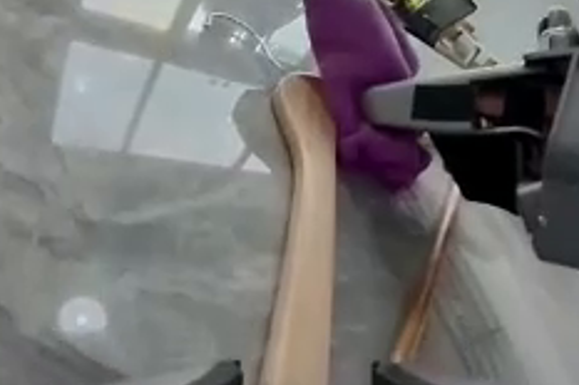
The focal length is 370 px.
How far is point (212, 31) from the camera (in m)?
0.251
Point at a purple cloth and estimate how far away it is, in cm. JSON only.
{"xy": [356, 38], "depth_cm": 23.7}
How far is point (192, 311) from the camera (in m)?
0.116
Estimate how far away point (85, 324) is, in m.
0.093
